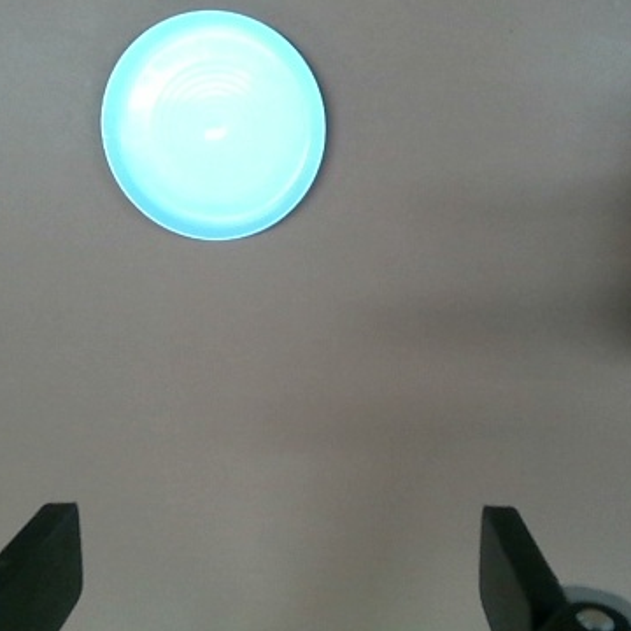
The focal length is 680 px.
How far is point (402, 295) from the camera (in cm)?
61.1
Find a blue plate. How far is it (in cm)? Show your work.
Location: (214, 109)
Opposite edges: (132, 44), (295, 206)
Size in the image = sqrt((295 - 132)^2 + (206 - 44)^2) = 230 px
Real size: about 18.7 cm
Distance from the camera = focal length * real size / size in the image = 680 * 18.7 / 230 = 55.3 cm
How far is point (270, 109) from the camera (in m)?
0.57
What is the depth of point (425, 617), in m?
0.68
